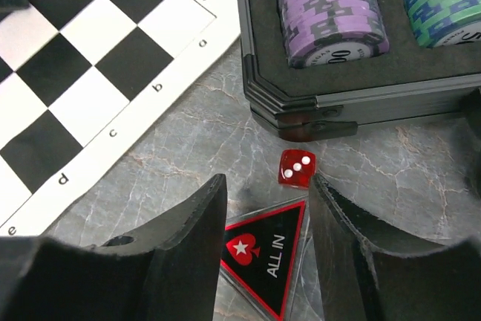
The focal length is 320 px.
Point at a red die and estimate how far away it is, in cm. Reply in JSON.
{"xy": [297, 165], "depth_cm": 16.9}
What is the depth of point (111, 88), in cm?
19.3
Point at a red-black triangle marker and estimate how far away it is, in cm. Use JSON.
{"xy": [260, 237], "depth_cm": 16.1}
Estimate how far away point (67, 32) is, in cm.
20.5
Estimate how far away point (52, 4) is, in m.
0.212
